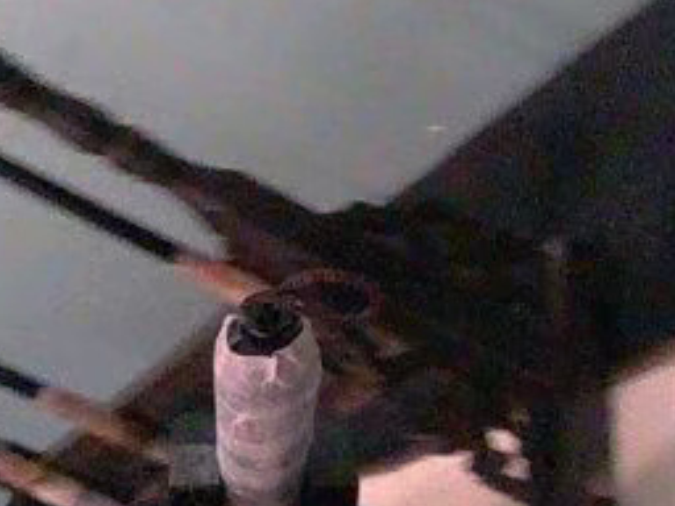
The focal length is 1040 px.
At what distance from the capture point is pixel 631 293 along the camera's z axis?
0.339m

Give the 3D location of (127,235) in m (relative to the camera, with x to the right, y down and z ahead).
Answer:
(-0.056, -0.005, 0.276)

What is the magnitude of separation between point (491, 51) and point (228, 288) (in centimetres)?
20.4

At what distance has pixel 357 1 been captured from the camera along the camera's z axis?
42.8 cm

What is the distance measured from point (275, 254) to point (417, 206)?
0.057 m

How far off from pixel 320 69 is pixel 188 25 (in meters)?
0.063

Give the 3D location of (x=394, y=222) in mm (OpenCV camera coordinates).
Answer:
(16, -9, 307)

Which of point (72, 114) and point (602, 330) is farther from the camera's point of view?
point (602, 330)

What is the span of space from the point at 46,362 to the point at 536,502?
0.547 m

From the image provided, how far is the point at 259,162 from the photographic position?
20.83 inches

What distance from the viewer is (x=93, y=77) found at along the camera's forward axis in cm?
49.4

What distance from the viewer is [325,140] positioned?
1.664 feet

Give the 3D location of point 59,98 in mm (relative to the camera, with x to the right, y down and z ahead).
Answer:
(-71, -39, 256)

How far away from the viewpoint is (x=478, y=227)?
0.332 metres

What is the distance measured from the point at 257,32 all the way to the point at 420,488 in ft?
0.659

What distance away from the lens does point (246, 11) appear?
44.2 centimetres

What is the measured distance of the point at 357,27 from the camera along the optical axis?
17.33 inches

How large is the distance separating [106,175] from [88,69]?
0.280ft

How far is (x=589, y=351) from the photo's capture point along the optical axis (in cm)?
32.8
